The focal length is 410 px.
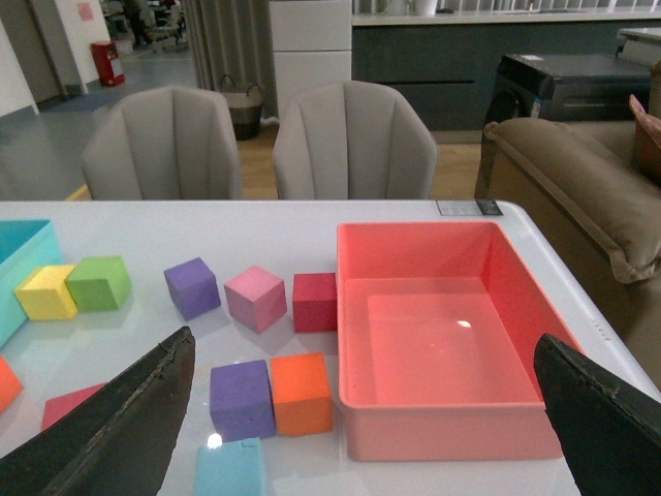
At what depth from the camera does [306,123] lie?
3.491 feet

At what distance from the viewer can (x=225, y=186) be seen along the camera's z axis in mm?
1136

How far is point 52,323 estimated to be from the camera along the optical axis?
603mm

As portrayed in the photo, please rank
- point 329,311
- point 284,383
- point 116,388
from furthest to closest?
point 329,311
point 284,383
point 116,388

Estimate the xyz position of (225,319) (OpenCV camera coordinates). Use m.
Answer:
(-0.156, 0.099, 0.609)

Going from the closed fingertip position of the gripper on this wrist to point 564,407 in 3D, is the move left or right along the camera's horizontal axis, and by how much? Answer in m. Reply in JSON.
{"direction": "right", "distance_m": 0.042}

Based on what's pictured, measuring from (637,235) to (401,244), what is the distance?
64.4 cm

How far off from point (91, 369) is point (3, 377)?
90mm

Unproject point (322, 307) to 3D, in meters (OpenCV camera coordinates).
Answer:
(-0.011, 0.074, 0.555)

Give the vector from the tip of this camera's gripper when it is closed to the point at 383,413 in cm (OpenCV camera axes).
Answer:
(4.0, 12.4, 27.2)

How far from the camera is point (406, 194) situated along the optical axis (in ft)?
3.711

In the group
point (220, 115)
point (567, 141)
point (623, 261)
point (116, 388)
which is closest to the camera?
point (116, 388)

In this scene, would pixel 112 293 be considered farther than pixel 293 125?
No

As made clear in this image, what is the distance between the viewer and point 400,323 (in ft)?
1.938

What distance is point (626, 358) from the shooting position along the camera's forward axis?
0.538 m

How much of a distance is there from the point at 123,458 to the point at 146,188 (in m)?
1.278

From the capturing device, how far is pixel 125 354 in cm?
55.2

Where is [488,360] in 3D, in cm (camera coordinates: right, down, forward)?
(20.4, 13.9, 53.2)

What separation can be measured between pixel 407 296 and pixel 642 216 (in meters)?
0.690

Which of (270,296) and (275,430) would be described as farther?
(270,296)

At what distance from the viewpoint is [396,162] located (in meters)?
1.114

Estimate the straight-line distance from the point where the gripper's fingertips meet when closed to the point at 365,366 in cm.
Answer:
44.3

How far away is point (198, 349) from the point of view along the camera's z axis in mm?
561

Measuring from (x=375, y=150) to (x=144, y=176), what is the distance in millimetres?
677

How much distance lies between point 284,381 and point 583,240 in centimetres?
100.7

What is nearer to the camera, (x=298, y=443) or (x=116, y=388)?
(x=116, y=388)

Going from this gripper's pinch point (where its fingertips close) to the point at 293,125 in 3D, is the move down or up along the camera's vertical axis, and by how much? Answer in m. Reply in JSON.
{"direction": "up", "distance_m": 0.344}
